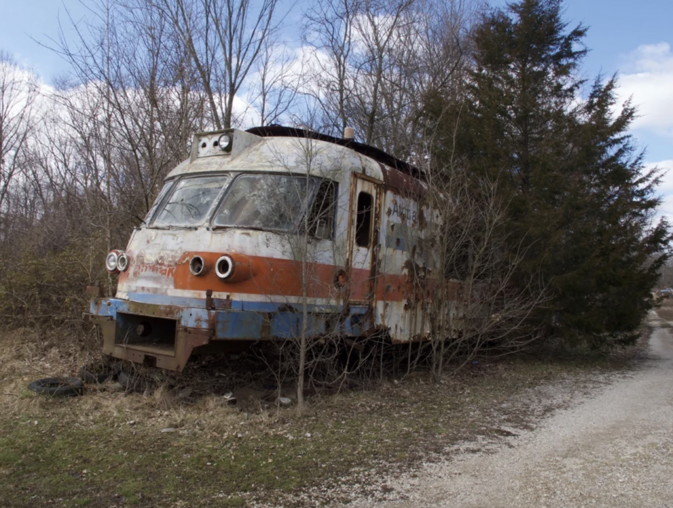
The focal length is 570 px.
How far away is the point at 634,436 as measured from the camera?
5.98 metres

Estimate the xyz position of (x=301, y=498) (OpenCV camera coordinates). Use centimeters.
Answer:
(-25, 175, 407)

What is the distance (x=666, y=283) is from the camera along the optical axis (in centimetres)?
6894

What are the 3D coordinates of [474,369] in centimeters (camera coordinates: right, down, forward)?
(248, 209, 1024)

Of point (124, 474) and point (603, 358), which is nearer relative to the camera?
point (124, 474)

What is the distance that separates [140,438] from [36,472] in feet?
3.29

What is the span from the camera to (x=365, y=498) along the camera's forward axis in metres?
4.11

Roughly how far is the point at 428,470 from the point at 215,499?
1.78 m

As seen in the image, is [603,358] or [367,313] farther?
[603,358]

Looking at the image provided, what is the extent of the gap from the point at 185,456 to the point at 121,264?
119 inches

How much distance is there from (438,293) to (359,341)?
187 centimetres

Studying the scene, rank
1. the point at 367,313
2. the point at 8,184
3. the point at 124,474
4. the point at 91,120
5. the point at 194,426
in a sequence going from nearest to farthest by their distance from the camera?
the point at 124,474 < the point at 194,426 < the point at 367,313 < the point at 91,120 < the point at 8,184

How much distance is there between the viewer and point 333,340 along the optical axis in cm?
680

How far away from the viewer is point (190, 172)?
7.30m

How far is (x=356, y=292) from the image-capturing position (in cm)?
724

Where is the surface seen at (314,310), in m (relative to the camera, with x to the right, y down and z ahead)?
(-0.25, 0.66, 6.55)

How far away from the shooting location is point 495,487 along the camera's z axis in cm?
440

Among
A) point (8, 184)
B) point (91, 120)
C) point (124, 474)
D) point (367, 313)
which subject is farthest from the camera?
point (8, 184)

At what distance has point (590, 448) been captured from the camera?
548 centimetres

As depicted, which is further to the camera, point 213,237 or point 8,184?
point 8,184

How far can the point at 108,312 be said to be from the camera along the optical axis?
265 inches

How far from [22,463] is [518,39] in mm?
12104

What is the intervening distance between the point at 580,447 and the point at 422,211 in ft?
13.9
